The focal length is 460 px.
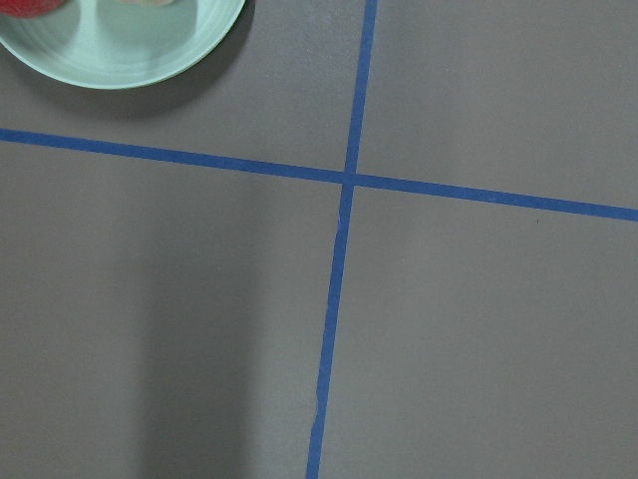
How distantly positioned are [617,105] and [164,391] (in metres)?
0.458

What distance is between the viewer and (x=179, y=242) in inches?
15.23

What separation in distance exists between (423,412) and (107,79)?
1.236 feet

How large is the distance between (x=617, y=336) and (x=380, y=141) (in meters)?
0.264

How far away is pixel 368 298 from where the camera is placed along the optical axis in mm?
390

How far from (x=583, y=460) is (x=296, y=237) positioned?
30.8 centimetres

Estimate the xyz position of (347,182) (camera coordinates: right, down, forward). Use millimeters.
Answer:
(25, -49, 394)

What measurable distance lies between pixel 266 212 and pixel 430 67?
18.9 cm

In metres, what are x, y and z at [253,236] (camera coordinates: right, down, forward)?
(-0.054, -0.003, 0.389)

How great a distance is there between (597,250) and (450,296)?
5.32 inches

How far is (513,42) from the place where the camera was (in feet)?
1.321

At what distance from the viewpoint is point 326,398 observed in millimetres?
384

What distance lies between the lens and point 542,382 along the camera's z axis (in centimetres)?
39.1

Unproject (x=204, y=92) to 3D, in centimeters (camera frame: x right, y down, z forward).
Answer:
(-9.6, -12.5, 39.3)

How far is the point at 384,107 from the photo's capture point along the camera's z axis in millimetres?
397

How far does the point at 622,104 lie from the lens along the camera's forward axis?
0.403 meters

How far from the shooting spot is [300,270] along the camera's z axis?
15.32 inches

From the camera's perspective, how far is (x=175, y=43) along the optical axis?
385 mm
